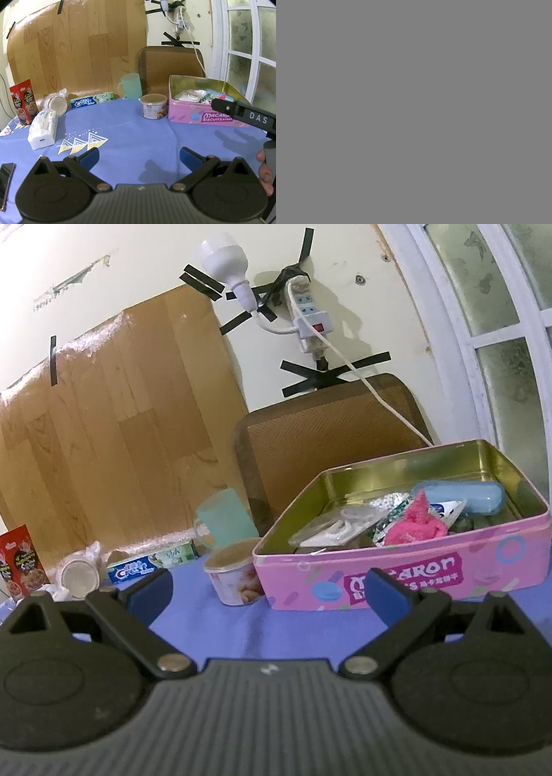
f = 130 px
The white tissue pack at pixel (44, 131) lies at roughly 27 centimetres from the camera.
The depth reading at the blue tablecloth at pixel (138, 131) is 34 centimetres.
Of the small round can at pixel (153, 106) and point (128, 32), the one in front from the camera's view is the small round can at pixel (153, 106).
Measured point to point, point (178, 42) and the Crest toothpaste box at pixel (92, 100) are 50 centimetres apart.
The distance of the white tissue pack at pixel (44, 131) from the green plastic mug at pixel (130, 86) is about 37 centimetres.
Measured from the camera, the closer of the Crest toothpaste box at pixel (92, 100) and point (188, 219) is point (188, 219).
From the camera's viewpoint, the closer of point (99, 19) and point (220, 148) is point (220, 148).
